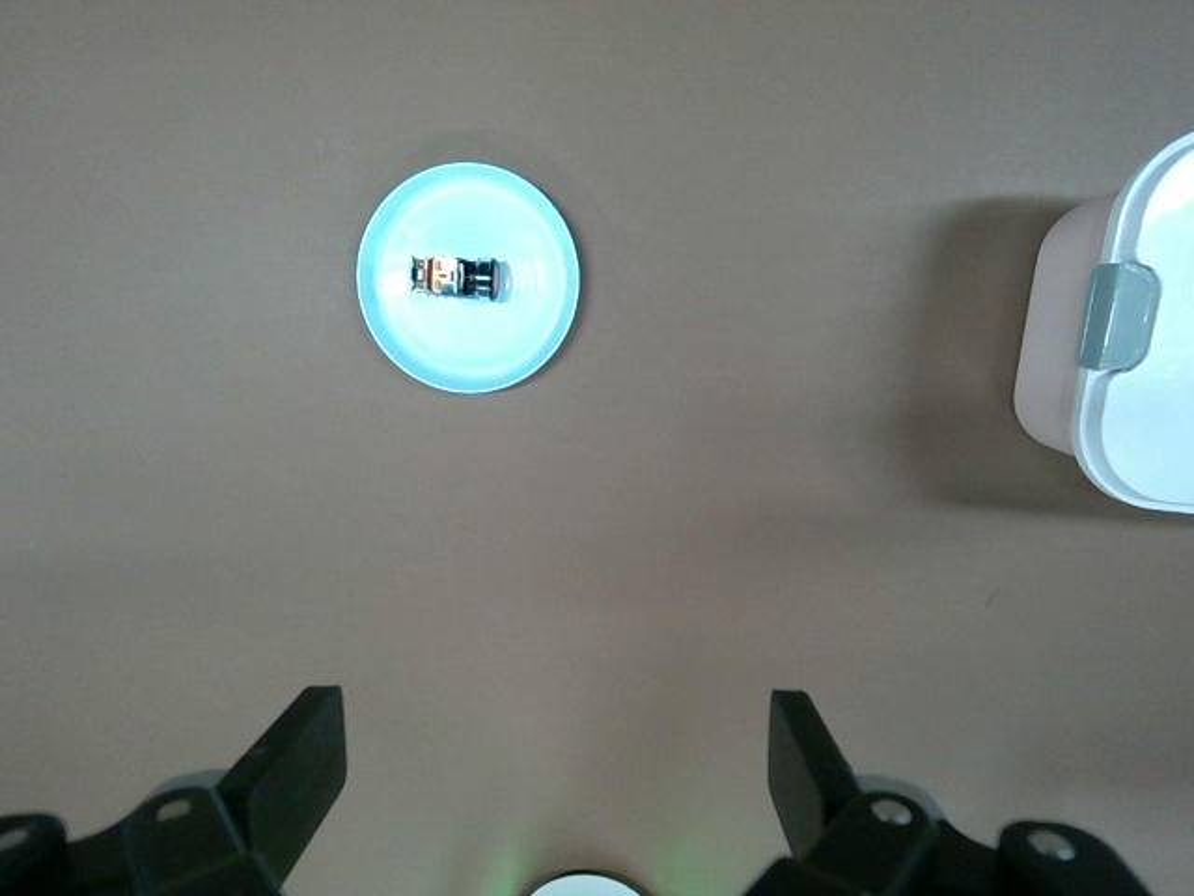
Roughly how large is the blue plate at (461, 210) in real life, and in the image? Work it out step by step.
Actual size ≈ 18.5 cm
Edges: (468, 163), (468, 392)
Size in pixels = 392 - 163 = 229 px
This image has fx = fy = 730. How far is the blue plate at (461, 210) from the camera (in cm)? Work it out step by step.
Distance = focal length * actual size / size in pixels = 730 * 18.5 / 229 = 59.0 cm
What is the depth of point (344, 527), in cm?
65.1
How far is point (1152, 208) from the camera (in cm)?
43.2
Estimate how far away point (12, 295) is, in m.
0.628
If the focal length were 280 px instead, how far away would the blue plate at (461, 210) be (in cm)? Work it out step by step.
Distance = focal length * actual size / size in pixels = 280 * 18.5 / 229 = 22.6 cm
